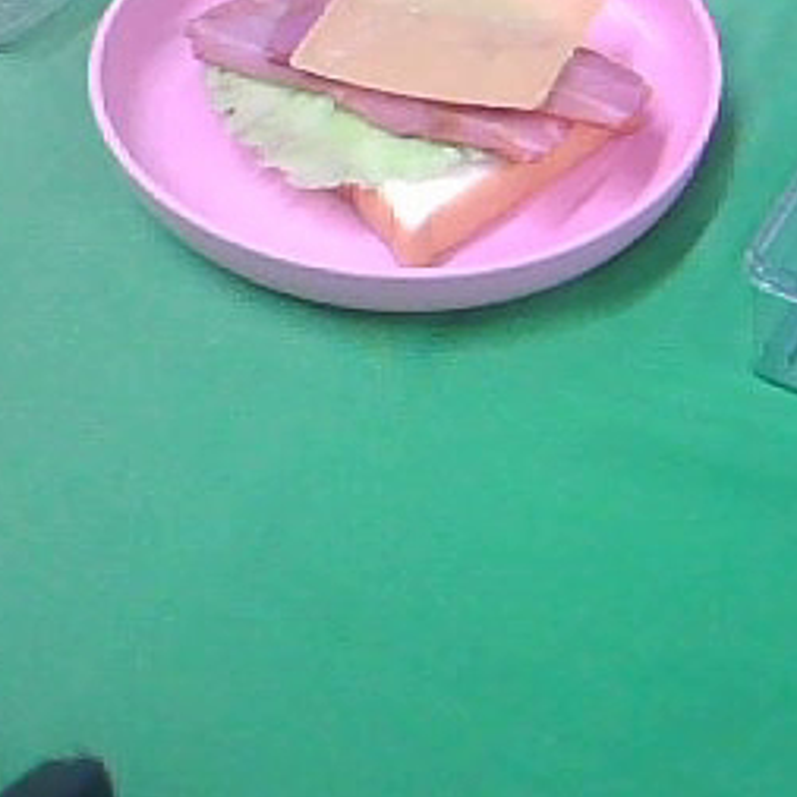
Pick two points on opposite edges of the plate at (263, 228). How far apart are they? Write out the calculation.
Real size: about 20.0 cm
Edge pixels: (92, 94), (719, 94)
Size in the image = 719 - 92 = 627 px
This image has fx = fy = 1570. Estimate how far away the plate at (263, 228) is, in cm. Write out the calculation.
Distance = focal length * real size / size in the image = 1570 * 20.0 / 627 = 50.1 cm
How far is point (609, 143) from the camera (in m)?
0.52
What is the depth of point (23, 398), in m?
0.45
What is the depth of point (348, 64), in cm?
50.6
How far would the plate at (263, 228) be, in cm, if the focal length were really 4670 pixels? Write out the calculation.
Distance = focal length * real size / size in the image = 4670 * 20.0 / 627 = 149.0 cm
